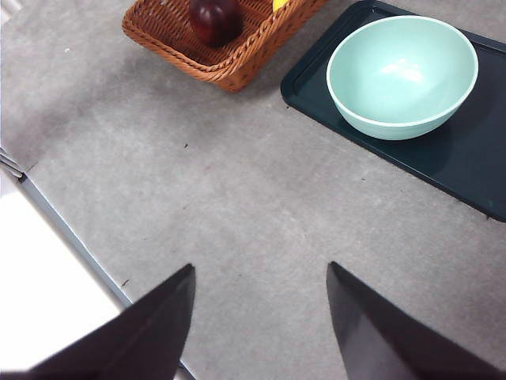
1. From the camera, how far is the dark tray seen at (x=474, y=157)? Answer in m.
approx. 0.311 metres
2. I want to point straight at the teal bowl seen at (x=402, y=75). In my camera view, up or down?
up
3. Left or right of the claw is the dark tray?
right
4. How far in the gripper's pointing direction does the dark maroon plum lie beyond the fingertips? Answer in m.
approx. 0.342 metres
